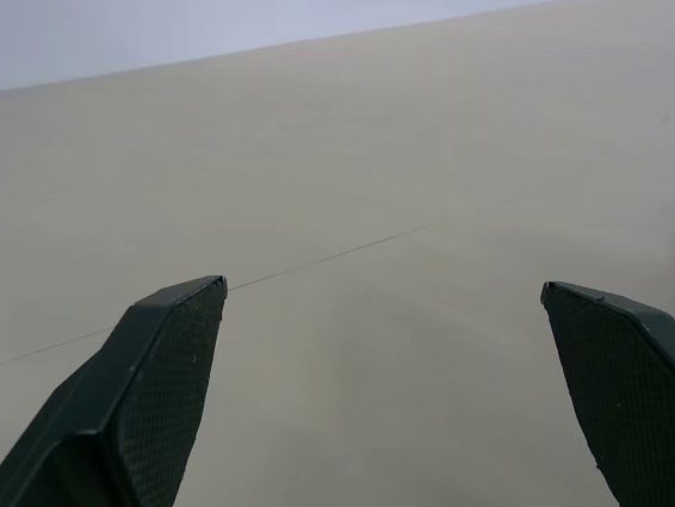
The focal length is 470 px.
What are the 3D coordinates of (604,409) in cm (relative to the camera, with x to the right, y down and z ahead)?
(4.5, 2.6, 7.6)

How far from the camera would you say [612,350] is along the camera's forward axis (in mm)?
74

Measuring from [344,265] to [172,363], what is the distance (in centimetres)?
16.0

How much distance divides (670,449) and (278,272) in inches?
7.13

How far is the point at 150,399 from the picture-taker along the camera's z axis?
0.065 m

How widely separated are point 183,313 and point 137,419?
20 mm

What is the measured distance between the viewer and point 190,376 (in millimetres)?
79

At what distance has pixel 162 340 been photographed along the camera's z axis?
6.9 cm

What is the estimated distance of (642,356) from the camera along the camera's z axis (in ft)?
0.219

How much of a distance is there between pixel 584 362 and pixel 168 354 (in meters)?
0.072

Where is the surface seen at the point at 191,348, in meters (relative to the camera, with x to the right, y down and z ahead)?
(-0.025, 0.016, 0.081)

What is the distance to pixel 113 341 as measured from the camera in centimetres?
6.8

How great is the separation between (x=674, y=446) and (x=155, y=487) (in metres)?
0.072

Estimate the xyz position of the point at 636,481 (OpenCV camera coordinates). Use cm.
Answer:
(4.5, 3.4, 6.7)

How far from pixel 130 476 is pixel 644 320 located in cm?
7.7

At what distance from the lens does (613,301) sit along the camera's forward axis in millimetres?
79

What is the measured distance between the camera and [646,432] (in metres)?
0.065

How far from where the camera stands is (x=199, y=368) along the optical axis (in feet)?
0.278
